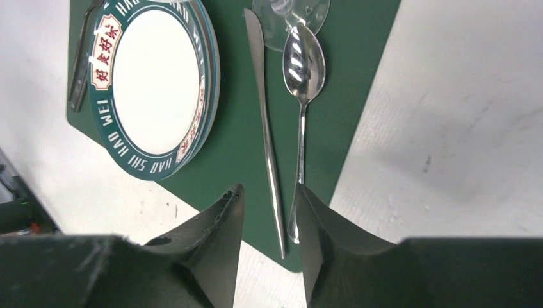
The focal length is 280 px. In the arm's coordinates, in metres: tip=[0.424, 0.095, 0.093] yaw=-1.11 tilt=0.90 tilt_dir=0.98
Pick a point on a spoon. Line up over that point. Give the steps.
Spoon: at (304, 67)
Going straight down, the gripper lands at: (322, 164)
Offset right in the picture ≈ -0.011 m
Offset up in the picture ≈ 0.074 m
Picture right, in the arm's axes = (cos(yaw), sin(yaw)) = (cos(-1.11), sin(-1.11)) = (0.445, -0.896)
Picture up, in the arm's axes = (-sin(yaw), cos(yaw)) = (0.896, 0.445)
Move = offset right × picture right + offset up × picture up = -0.011 × (0.445, -0.896) + 0.074 × (0.896, 0.445) = (0.061, 0.043) m
Goal = tip + move = (0.424, 0.095) + (0.061, 0.043) = (0.485, 0.138) m
Length of the move = √(0.061² + 0.043²) = 0.075 m
Already lined up (within 0.02 m)? 0.075 ≥ 0.02, so no
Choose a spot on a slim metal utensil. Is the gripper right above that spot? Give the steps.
Slim metal utensil: at (251, 19)
Going straight down, the gripper lands at: (322, 164)
Offset right in the picture ≈ -0.065 m
Offset up in the picture ≈ 0.119 m
Picture right, in the arm's axes = (cos(yaw), sin(yaw)) = (cos(-1.11), sin(-1.11)) = (0.445, -0.896)
Picture up, in the arm's axes = (-sin(yaw), cos(yaw)) = (0.896, 0.445)
Move = offset right × picture right + offset up × picture up = -0.065 × (0.445, -0.896) + 0.119 × (0.896, 0.445) = (0.078, 0.111) m
Goal = tip + move = (0.424, 0.095) + (0.078, 0.111) = (0.502, 0.206) m
Length of the move = √(0.078² + 0.111²) = 0.136 m
Lined up (within 0.02 m)? 0.136 ≥ 0.02, so no
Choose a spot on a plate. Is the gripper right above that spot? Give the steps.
Plate: at (155, 72)
Going straight down, the gripper lands at: (322, 164)
Offset right in the picture ≈ -0.185 m
Offset up in the picture ≈ 0.085 m
Picture right, in the arm's axes = (cos(yaw), sin(yaw)) = (cos(-1.11), sin(-1.11)) = (0.445, -0.896)
Picture up, in the arm's axes = (-sin(yaw), cos(yaw)) = (0.896, 0.445)
Move = offset right × picture right + offset up × picture up = -0.185 × (0.445, -0.896) + 0.085 × (0.896, 0.445) = (-0.006, 0.204) m
Goal = tip + move = (0.424, 0.095) + (-0.006, 0.204) = (0.418, 0.299) m
Length of the move = √((-0.006)² + 0.204²) = 0.204 m
Lined up (within 0.02 m)? 0.204 ≥ 0.02, so no
